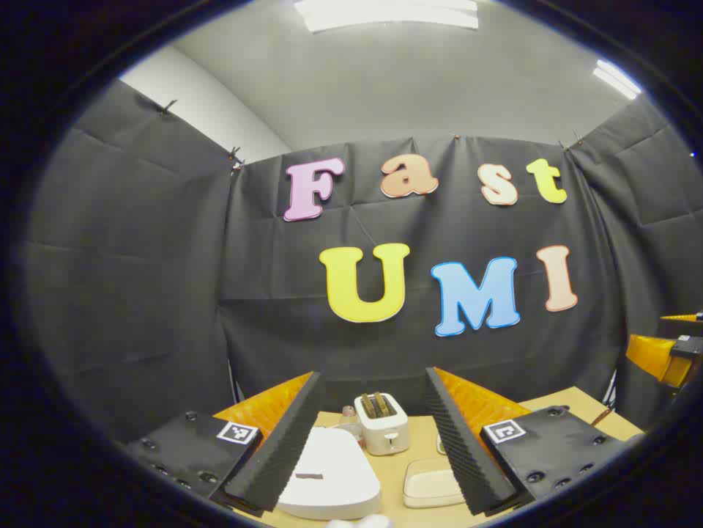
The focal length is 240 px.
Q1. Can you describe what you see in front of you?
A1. Between my two gripper fingers I see a white toaster with two brown slices in its slots, with a white object and a shallow clear container nearby. Behind them hangs a black cloth with colorful letters spelling "Fast UMI". Part of another orange and black gripper shows at the right edge.

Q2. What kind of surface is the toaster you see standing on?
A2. A light tan tabletop

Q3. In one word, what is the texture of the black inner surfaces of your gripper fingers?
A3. Ridged

Q4. Distance of the point at <220, 334> from the lens? [m] Use a full sentence.
A4. By my estimate, the point at <220, 334> is 0.929 meters from the camera.

